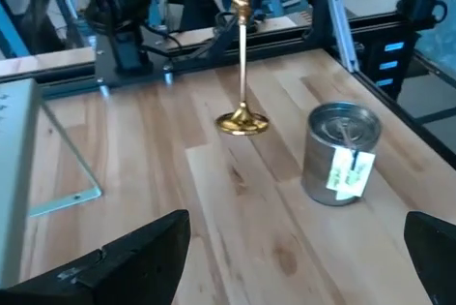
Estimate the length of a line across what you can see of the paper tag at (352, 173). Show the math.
Actual span ≈ 3.7 cm
Endpoints: (330, 168), (367, 177)
Apparent span = √((367 − 330)² + (177 − 168)²) = 38 px
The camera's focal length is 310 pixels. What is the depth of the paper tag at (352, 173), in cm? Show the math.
Distance from the camera = focal length × actual span / apparent span = 310 × 3.7 / 38 = 30.2 cm
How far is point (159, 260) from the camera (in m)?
0.083
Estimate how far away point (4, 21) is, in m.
1.264
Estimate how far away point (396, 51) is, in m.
0.705
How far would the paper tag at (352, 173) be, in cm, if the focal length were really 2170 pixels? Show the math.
Distance from the camera = focal length × actual span / apparent span = 2170 × 3.7 / 38 = 211.3 cm
